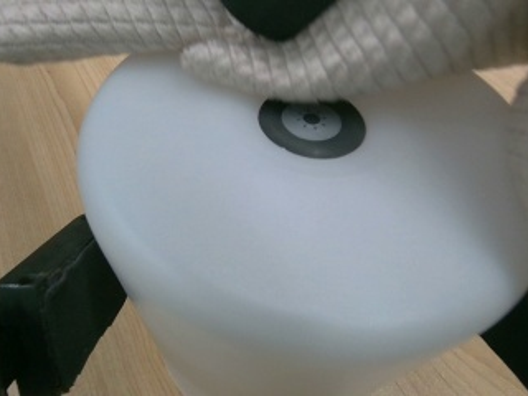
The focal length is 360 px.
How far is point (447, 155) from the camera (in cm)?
6.4
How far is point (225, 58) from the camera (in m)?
0.070
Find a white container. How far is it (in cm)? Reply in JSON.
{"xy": [311, 269], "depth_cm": 5.1}
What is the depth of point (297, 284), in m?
0.050
